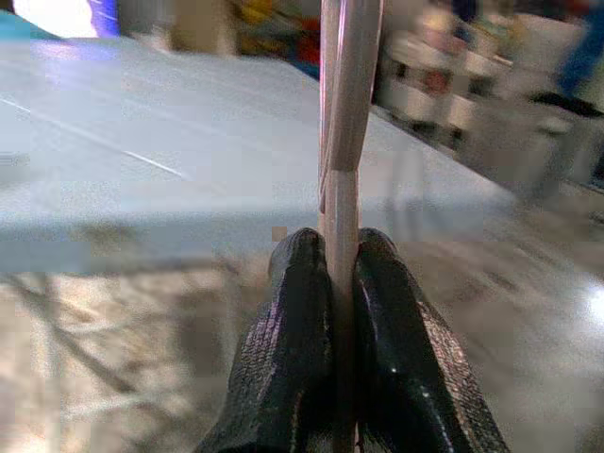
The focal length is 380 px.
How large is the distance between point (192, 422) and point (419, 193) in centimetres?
80.4

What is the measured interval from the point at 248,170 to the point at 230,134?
91 mm

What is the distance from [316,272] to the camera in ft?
0.240

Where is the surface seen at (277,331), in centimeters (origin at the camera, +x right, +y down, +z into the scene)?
(-0.4, 1.8, 6.1)

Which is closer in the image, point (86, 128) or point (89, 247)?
point (89, 247)

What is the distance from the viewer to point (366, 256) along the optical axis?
0.254ft

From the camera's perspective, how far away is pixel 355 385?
0.227 ft

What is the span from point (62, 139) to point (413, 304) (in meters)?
0.341

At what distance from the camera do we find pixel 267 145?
362mm

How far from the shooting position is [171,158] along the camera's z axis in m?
0.310

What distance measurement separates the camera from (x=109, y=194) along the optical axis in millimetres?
245

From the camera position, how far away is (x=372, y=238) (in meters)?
0.084

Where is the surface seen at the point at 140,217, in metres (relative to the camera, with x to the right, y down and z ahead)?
(-0.098, -0.003, 0.231)

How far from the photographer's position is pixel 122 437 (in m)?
0.815

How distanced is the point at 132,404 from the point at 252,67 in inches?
29.41

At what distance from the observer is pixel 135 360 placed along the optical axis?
3.232ft

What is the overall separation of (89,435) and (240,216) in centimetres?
83.2

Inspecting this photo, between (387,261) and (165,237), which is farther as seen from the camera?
(165,237)

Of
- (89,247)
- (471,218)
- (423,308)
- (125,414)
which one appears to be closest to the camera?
(423,308)

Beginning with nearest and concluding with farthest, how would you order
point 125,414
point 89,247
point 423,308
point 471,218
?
point 423,308 → point 89,247 → point 471,218 → point 125,414

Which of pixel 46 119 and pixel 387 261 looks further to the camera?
pixel 46 119

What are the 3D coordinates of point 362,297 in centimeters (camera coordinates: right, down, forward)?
(1.1, 1.4, 7.0)
